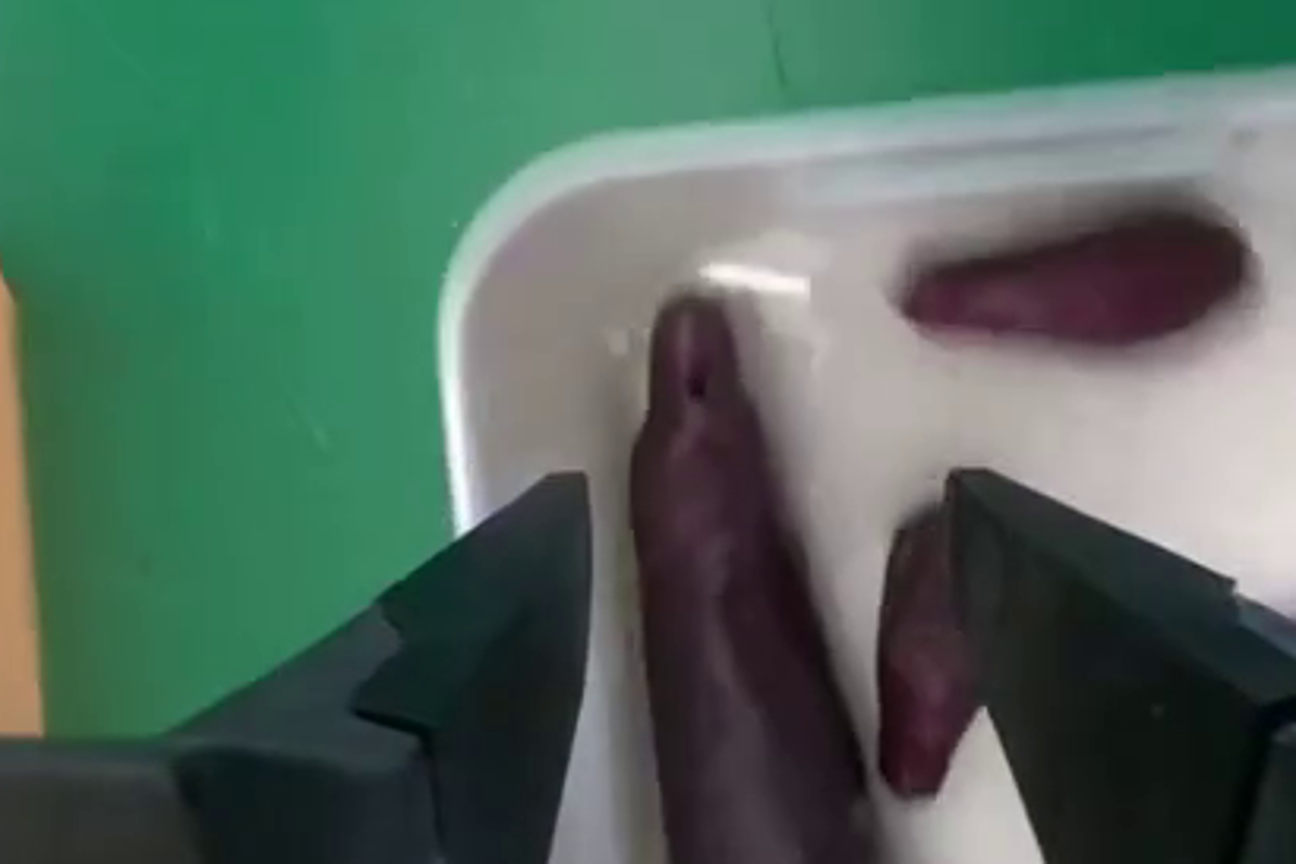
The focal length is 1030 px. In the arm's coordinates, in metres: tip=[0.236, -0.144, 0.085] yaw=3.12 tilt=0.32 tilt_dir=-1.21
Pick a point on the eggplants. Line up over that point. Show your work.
Eggplants: pixel (723, 597)
Spot straight below the gripper: (779, 428)
Offset right in the picture ≈ -0.008 m
Offset up in the picture ≈ -0.026 m
Picture right, in the arm's axes = (cos(yaw), sin(yaw)) = (cos(3.12), sin(3.12)) = (-1.000, 0.022)
Picture up, in the arm's axes = (-sin(yaw), cos(yaw)) = (-0.022, -1.000)
Move = offset right × picture right + offset up × picture up = -0.008 × (-1.000, 0.022) + (-0.026) × (-0.022, -1.000) = (0.009, 0.026) m
Goal = tip + move = (0.236, -0.144) + (0.009, 0.026) = (0.245, -0.118) m
Length of the move = √(0.009² + 0.026²) = 0.028 m
Already lined up (within 0.02 m)? 0.028 ≥ 0.02, so no
